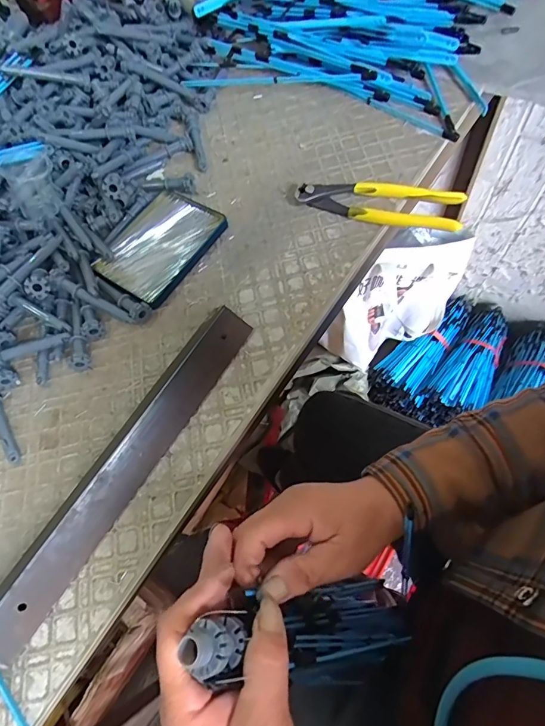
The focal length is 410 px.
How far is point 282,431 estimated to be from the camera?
1008 mm

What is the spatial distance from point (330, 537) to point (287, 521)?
30 millimetres

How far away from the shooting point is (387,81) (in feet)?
1.57

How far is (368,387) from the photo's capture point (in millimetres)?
962

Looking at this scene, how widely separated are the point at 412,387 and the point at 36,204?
0.78 metres

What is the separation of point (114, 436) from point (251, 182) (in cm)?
31.2

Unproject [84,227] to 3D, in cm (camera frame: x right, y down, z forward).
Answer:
(-20.5, -14.9, 44.8)

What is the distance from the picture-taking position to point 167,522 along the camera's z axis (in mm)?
327

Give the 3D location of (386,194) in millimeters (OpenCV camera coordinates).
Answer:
(117, -173, 418)

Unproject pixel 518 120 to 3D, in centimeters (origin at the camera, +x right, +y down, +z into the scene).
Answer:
(38.2, -37.8, 63.6)

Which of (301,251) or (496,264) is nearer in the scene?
(301,251)

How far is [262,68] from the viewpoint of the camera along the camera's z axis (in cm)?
52.3

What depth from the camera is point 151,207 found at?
0.47 metres

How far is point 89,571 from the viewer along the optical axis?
1.049ft

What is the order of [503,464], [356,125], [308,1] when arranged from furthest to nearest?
[308,1] > [356,125] > [503,464]

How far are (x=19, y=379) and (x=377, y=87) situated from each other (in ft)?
1.64

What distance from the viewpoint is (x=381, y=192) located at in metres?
0.42

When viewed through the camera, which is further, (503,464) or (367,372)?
(367,372)

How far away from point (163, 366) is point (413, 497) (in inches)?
9.56

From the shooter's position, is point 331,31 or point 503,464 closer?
point 503,464

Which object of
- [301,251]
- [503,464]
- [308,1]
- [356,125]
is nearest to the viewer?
[503,464]

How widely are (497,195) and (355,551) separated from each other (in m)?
0.76

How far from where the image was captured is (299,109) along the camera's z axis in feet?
1.64
